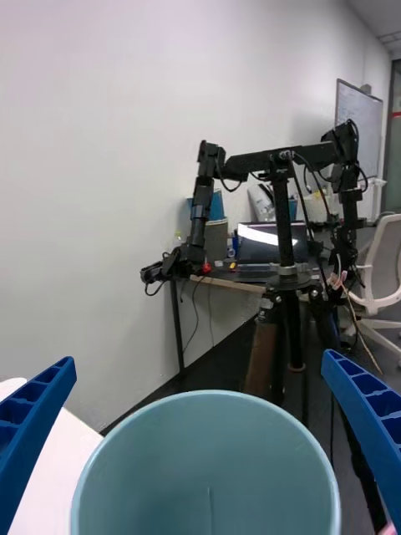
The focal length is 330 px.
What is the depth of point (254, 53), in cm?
219.8
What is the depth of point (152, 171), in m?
1.652
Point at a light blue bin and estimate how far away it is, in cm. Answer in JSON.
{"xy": [208, 461], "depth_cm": 29.0}
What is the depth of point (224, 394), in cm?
28.2
